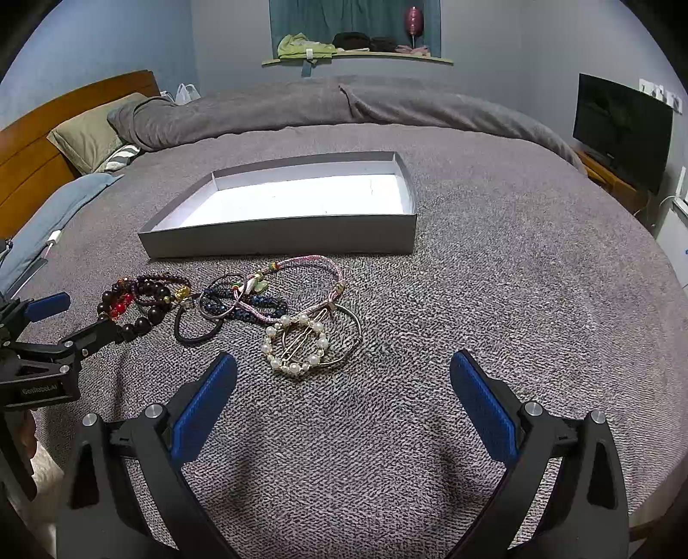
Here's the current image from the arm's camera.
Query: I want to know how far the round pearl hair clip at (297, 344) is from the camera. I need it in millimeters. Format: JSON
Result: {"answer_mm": 159}
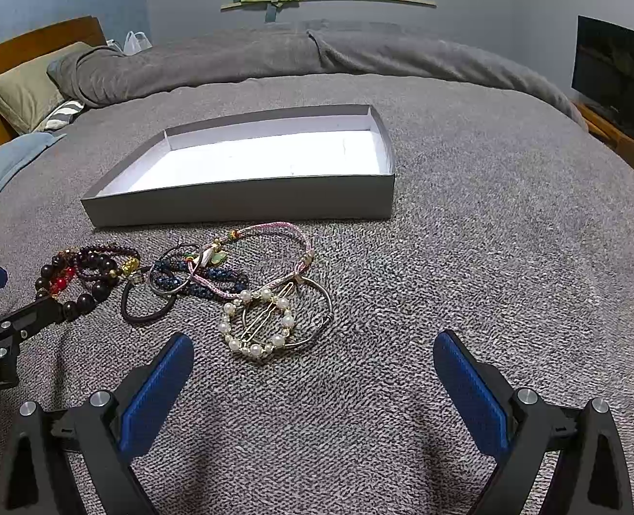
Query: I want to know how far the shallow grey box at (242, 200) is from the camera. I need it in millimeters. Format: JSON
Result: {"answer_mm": 210}
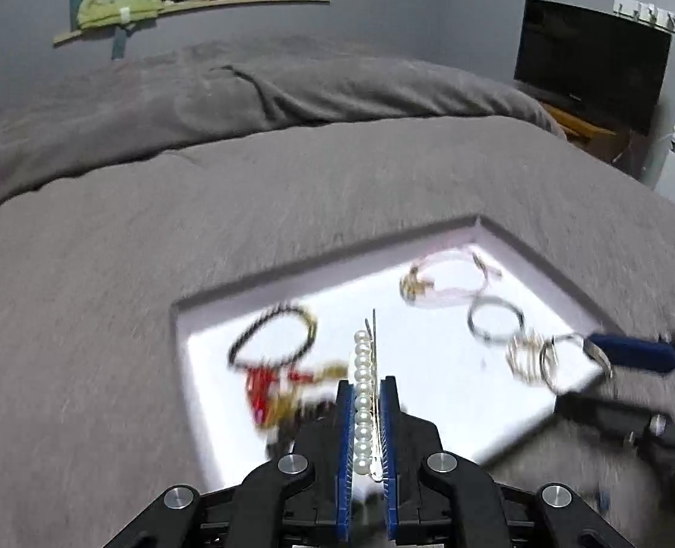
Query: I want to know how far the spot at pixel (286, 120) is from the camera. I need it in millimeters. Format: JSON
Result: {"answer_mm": 648}
